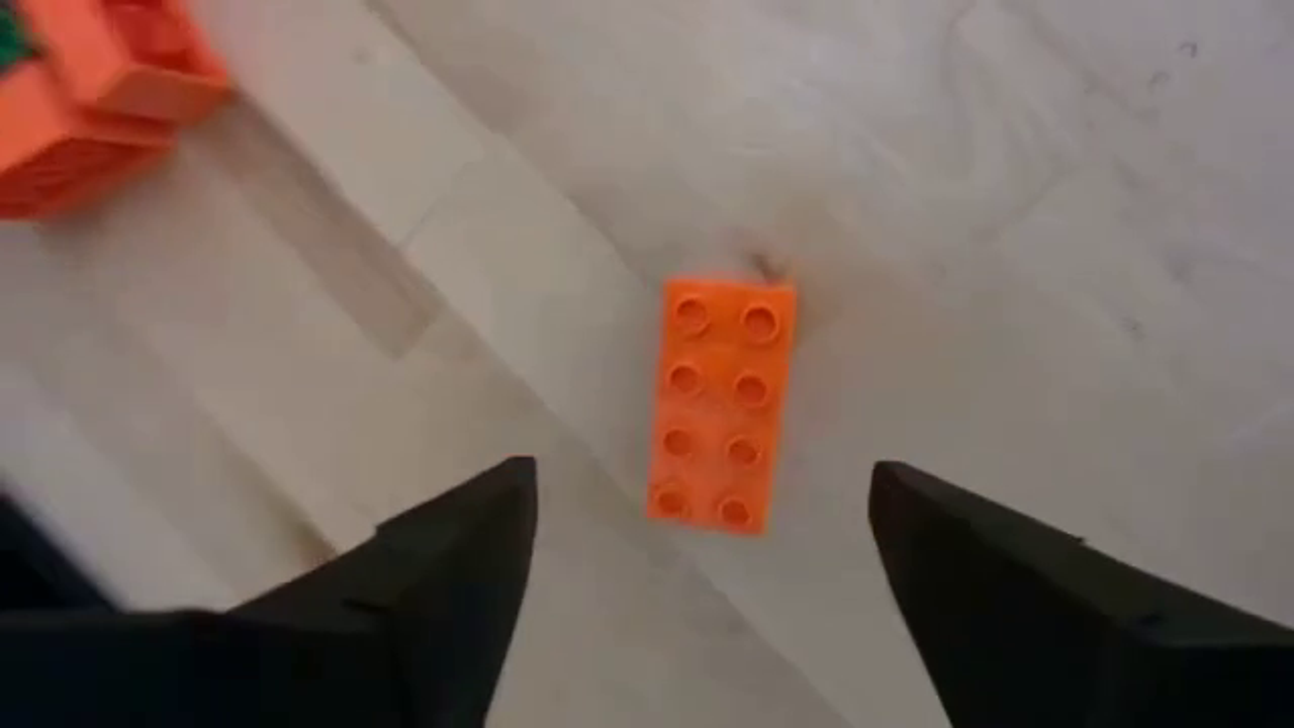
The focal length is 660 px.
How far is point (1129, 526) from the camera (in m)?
0.15
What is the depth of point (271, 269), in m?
0.20
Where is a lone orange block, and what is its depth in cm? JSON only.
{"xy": [722, 405], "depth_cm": 15.3}
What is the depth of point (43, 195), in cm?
19.6
